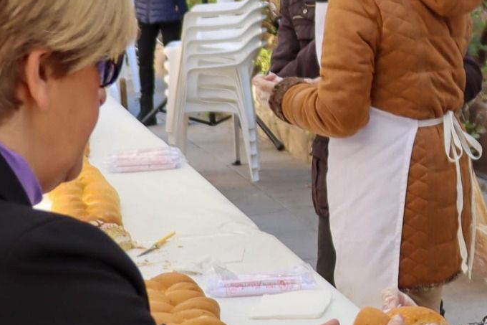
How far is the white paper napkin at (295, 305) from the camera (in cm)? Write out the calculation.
Endpoints: (254, 304), (330, 304)
True size ≈ 21.7 cm
Apparent size = 330 - 254 = 76 px
Focal length ≈ 1130 px
Distance from the camera = focal length · true size / apparent size = 1130 · 21.7 / 76 = 322.6 cm
